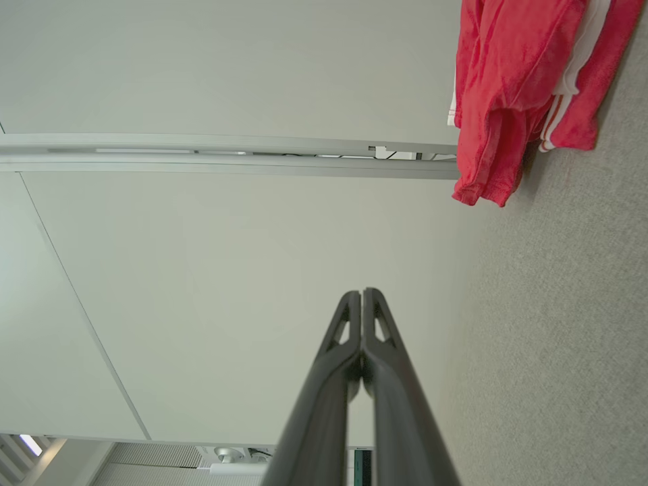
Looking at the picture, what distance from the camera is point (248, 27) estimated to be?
0.607 metres

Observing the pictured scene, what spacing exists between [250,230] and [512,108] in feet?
2.145

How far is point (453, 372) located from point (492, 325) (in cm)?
16.7

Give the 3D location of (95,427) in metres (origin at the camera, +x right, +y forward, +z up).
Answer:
(-0.804, 1.179, -0.650)

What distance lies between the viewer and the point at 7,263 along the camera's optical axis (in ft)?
2.904

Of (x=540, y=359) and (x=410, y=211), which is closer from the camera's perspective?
(x=540, y=359)

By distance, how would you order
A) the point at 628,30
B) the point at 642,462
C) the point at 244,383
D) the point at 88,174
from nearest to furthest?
the point at 642,462 → the point at 628,30 → the point at 88,174 → the point at 244,383

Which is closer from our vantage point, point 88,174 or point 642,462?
point 642,462

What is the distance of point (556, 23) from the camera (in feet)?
0.522

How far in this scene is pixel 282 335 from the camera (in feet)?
2.976

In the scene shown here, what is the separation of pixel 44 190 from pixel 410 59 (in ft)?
2.683

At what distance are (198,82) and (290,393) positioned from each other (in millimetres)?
847

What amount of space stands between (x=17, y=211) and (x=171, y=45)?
1.786ft

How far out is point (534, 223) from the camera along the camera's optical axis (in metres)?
0.246

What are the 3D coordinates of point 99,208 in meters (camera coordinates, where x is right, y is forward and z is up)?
(-0.498, 0.794, 0.074)

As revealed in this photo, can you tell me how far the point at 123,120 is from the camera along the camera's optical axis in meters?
0.708

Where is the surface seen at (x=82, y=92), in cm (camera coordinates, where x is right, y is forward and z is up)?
(-45.9, 69.1, 28.5)

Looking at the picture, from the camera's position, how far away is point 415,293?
801 mm

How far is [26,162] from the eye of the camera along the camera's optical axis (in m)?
0.757

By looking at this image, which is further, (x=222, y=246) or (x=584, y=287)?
(x=222, y=246)

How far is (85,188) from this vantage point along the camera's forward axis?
0.776 meters

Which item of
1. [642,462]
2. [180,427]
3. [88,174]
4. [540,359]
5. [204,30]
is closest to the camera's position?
[642,462]

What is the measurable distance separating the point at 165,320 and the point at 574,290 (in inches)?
37.55
